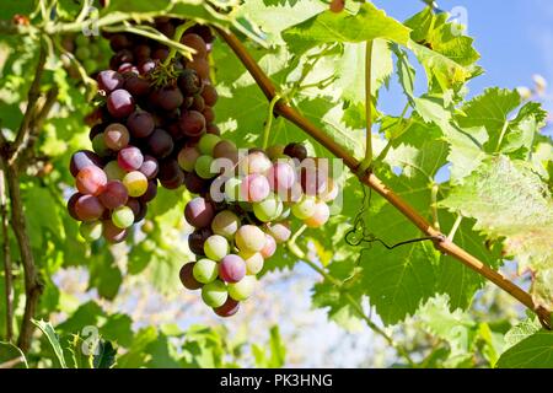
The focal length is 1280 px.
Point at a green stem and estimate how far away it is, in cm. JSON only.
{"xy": [368, 106], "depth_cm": 84.2}
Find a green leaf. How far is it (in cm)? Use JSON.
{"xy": [52, 340], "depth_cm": 82.4}
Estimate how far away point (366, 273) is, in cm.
98.6
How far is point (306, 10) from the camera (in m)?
0.810
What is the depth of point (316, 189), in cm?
81.9
